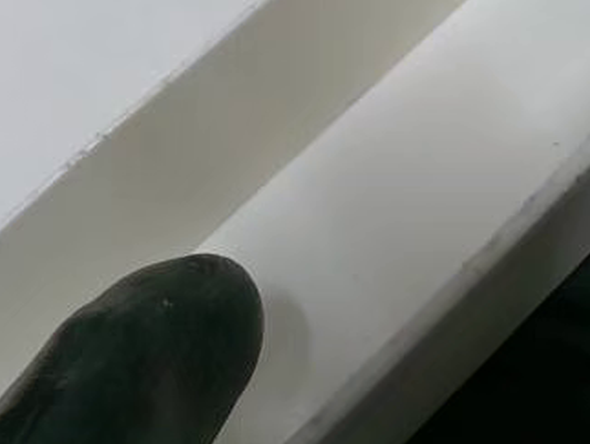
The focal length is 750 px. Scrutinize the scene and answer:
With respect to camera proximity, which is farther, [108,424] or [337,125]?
[337,125]

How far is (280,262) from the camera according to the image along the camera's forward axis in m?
0.131

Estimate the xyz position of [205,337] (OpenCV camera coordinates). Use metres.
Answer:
(-0.009, 0.012, 0.082)

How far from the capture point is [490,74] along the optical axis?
134 millimetres

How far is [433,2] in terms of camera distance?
5.52 inches

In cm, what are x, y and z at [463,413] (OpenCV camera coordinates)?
(2.4, 2.7, 10.2)

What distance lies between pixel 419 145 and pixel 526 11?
3.5 cm

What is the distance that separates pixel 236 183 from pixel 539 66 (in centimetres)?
5.9

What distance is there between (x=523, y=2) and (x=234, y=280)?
0.278 feet

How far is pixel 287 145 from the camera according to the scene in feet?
0.454

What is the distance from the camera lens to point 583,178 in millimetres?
84

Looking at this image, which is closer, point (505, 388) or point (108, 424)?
point (108, 424)

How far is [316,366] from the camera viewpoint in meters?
0.117

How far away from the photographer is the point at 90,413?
0.065 meters

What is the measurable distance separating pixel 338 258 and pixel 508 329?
0.034 m

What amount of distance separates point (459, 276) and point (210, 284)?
0.093ft

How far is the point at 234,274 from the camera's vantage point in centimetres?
9.4

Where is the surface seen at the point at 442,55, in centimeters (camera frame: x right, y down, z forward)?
(2.8, -3.1, 13.9)

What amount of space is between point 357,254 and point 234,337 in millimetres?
41

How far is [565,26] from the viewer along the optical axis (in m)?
0.133
